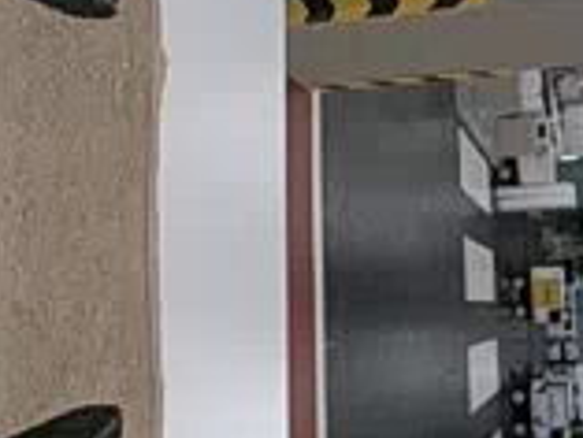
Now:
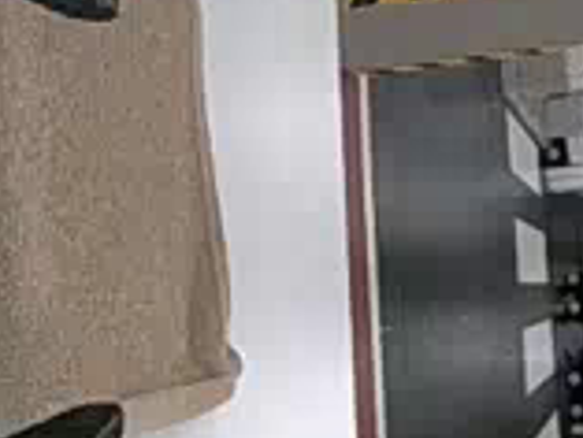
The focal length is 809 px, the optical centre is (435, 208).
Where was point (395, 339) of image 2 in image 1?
[339, 355]
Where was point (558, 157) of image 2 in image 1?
[509, 177]
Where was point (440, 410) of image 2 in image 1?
[381, 425]
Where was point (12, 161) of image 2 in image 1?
out of view
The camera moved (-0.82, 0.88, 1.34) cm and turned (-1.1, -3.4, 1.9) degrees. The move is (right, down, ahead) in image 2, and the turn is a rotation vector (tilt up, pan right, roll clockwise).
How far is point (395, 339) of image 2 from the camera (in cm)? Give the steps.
In image 1: (339, 355)
Lens distortion: small
Without the rotation = (339, 355) rotated by (1.1, 3.4, -1.9) degrees = (392, 341)
Parallax in x = 392 − 395 = -3 px, too small to triangulate
Estimated depth ≈ 353.4 cm
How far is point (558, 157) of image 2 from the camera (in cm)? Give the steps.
In image 1: (509, 177)
Lens distortion: small
Without the rotation = (509, 177) rotated by (1.1, 3.4, -1.9) degrees = (556, 158)
Parallax in x = 556 − 558 = -2 px, too small to triangulate
Estimated depth ≈ 854.0 cm
